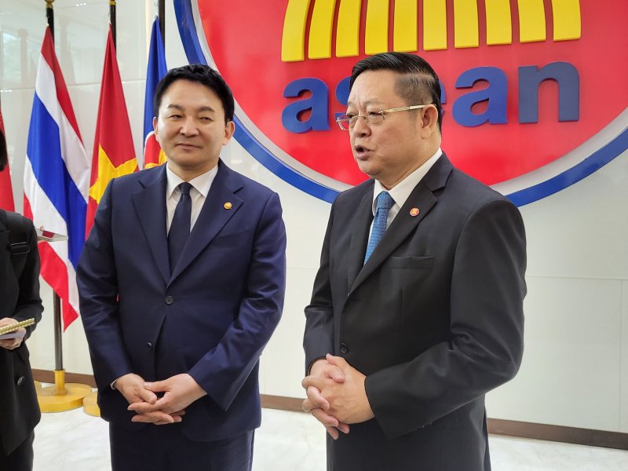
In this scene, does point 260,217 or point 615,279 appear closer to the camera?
point 260,217

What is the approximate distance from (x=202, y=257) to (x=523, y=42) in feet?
6.53

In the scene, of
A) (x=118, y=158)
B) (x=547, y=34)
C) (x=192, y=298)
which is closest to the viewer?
(x=192, y=298)

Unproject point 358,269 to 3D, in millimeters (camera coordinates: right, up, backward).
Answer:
(99, -76, -1255)

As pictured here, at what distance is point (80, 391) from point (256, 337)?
2418 millimetres

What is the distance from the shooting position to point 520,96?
267cm

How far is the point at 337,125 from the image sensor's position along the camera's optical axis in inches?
117

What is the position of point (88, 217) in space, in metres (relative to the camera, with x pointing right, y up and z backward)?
(-1.26, 0.10, -3.15)

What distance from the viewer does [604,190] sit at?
2676mm

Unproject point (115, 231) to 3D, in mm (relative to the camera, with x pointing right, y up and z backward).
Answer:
(-556, 12, -1567)

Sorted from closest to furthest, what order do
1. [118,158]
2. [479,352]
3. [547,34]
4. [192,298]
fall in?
[479,352] → [192,298] → [547,34] → [118,158]

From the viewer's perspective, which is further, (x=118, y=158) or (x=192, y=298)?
(x=118, y=158)

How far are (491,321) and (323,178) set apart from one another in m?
2.03

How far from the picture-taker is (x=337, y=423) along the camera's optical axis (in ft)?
3.81

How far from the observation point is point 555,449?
8.95 ft

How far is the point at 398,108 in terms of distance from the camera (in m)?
1.21

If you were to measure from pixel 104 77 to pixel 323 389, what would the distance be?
8.67 ft

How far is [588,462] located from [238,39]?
9.09ft

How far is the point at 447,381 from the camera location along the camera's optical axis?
1.06 m

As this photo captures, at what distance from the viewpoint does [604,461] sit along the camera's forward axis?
8.54 feet

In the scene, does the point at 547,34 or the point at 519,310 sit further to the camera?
the point at 547,34

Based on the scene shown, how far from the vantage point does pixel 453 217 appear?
113cm

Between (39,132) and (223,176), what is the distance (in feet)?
6.88
